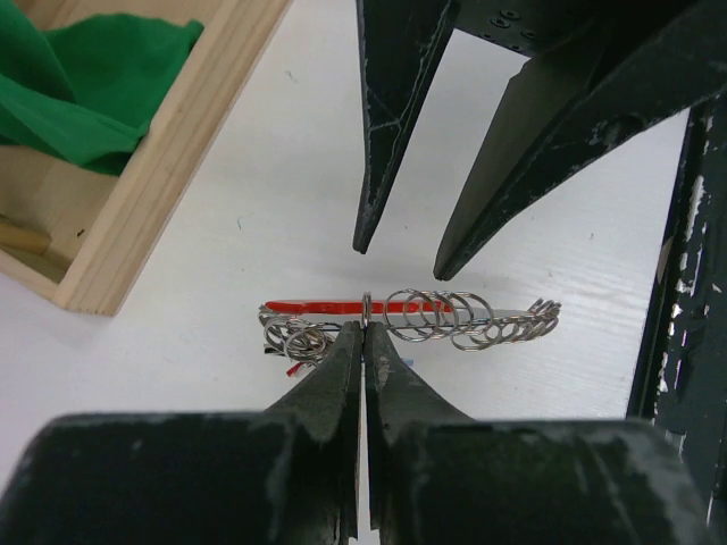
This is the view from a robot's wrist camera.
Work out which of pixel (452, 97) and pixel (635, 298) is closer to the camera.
Pixel (635, 298) is closest.
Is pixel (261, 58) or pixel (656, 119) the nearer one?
Pixel (656, 119) is nearer the lens.
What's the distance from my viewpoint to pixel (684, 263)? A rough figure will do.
Approximately 0.29 m.
